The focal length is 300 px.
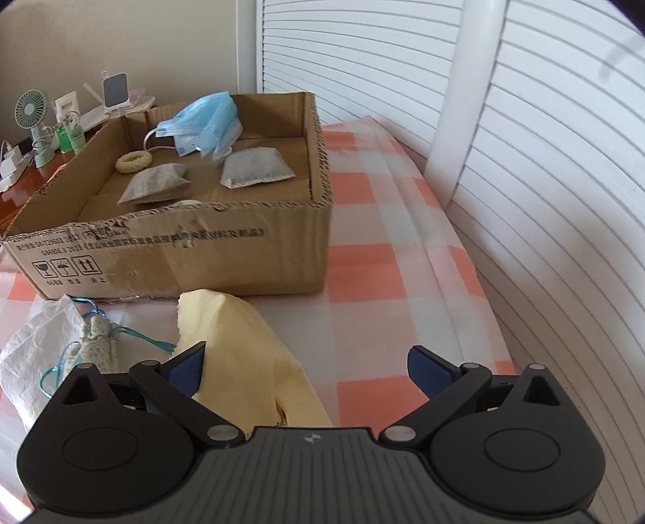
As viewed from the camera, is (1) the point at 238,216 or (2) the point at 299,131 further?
(2) the point at 299,131

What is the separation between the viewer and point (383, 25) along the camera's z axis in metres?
0.323

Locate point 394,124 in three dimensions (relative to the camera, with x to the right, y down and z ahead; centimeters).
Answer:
(12.5, -23.4, 41.0)

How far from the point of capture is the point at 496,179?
25.6cm

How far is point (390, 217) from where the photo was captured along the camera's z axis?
10.40 inches

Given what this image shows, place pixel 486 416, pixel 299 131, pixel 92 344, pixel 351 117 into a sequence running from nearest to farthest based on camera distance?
pixel 486 416, pixel 92 344, pixel 299 131, pixel 351 117

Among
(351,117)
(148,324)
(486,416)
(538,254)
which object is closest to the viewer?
(486,416)

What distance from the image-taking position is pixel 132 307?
192 millimetres

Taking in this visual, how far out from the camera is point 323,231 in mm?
159

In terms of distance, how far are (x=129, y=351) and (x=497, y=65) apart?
39.3 cm

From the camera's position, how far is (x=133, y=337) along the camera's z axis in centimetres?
17.8

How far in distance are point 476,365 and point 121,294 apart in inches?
8.60

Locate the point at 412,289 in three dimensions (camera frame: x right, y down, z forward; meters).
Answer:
(0.072, 0.009, 0.210)

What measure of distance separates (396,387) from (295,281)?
0.295ft

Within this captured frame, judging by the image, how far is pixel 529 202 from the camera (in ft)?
0.748

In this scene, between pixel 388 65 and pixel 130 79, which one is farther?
pixel 130 79

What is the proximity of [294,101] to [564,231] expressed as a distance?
1.070ft

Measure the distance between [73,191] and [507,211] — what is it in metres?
0.446

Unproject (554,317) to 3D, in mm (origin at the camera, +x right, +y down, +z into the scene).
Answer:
(248, 42, 232)

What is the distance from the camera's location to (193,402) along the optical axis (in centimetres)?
6.7

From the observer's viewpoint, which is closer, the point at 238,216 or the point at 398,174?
the point at 238,216

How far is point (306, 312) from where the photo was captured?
0.197 meters

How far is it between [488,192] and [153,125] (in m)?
0.408
